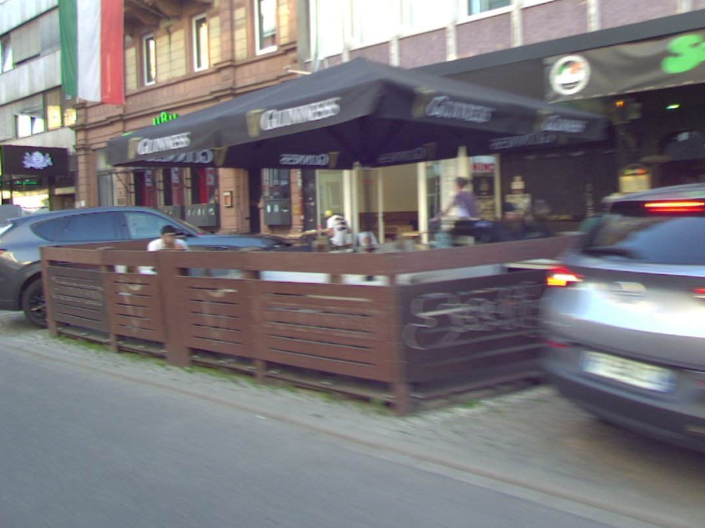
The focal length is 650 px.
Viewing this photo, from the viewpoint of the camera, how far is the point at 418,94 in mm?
4787

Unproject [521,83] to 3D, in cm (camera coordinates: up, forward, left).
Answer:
(294, 1057, -282)

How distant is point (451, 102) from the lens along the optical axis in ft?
16.8

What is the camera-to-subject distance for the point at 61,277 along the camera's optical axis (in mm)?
8314

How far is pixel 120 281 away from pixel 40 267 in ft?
9.30

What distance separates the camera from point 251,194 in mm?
18369

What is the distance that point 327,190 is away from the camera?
52.2 feet

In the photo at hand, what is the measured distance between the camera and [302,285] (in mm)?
5348

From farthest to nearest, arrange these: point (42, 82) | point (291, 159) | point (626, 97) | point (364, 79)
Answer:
point (42, 82) > point (626, 97) > point (291, 159) > point (364, 79)

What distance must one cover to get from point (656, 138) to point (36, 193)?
29.6 meters

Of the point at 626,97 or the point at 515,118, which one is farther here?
the point at 626,97

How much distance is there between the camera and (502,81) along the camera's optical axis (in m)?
10.5

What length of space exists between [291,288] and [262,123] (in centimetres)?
135

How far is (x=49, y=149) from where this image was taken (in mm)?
25922

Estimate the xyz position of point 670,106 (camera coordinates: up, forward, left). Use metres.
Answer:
(2.41, 9.87, -5.03)

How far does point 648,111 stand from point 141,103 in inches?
634

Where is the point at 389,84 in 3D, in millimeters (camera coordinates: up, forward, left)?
(1239, 4536, -264)

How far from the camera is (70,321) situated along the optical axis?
8.39m

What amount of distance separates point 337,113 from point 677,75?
5206mm

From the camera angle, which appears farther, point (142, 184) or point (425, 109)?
point (142, 184)

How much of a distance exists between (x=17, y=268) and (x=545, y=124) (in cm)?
740

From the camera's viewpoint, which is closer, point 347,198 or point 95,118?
point 347,198

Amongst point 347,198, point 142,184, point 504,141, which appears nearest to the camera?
point 504,141
